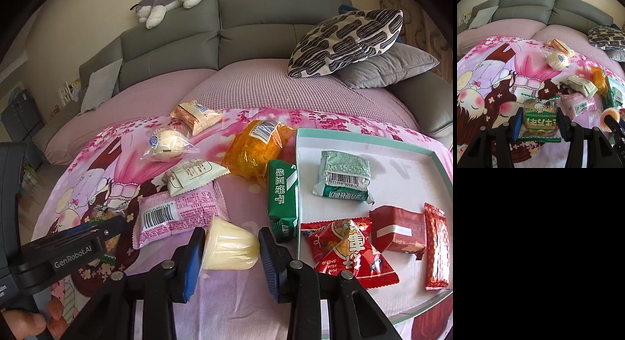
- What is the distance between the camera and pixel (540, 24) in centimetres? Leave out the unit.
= 59.6
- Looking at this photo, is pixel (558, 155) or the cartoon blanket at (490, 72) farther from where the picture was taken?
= cartoon blanket at (490, 72)
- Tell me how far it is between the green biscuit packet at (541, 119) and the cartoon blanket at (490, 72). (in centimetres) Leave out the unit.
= 16.1
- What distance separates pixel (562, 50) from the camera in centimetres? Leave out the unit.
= 24.1
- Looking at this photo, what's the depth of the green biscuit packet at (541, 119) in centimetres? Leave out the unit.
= 9.3
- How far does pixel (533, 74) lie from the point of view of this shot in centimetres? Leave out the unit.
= 18.9
